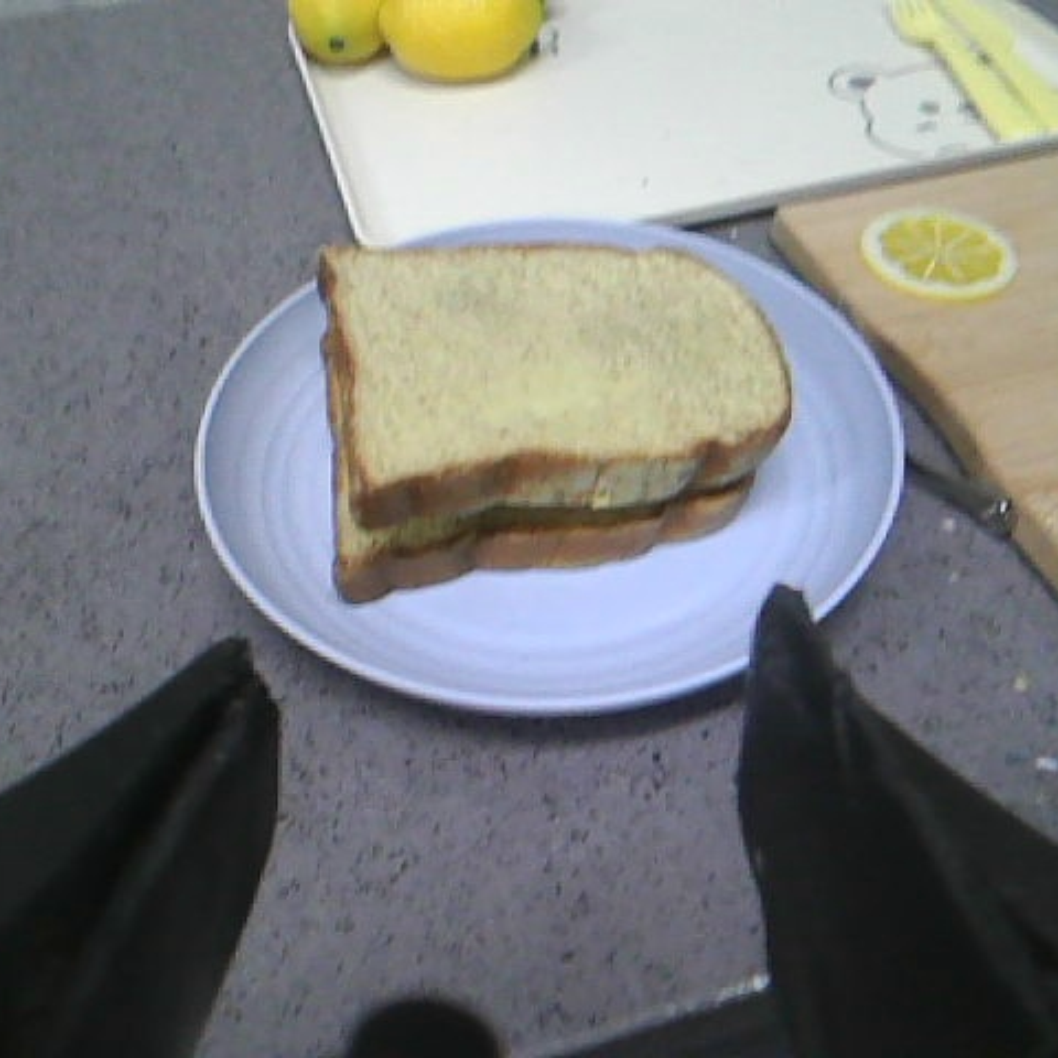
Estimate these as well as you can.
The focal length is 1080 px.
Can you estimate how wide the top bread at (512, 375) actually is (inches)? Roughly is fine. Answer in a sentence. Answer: From the image, the width of the top bread at (512, 375) is estimated at 6 inches.
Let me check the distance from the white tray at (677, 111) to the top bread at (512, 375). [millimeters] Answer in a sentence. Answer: A straight line from the white tray at (677, 111) to the top bread at (512, 375) would be 269 millimeters long.
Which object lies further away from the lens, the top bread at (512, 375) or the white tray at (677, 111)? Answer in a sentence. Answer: Between the top bread at (512, 375) and the white tray at (677, 111), the more distant from the lens is the white tray.
